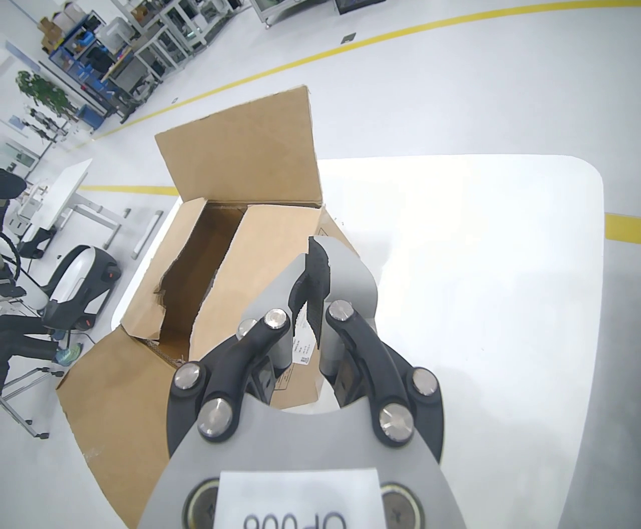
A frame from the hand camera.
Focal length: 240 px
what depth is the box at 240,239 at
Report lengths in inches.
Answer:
Approximately 12.3 in
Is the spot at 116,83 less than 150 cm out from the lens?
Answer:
No
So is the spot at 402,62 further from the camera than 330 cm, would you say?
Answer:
No
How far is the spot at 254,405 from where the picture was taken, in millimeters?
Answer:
Approximately 61 mm
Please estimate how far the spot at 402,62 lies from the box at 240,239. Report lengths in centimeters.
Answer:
Approximately 187.4 cm
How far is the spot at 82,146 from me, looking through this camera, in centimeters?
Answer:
Approximately 430.9 cm
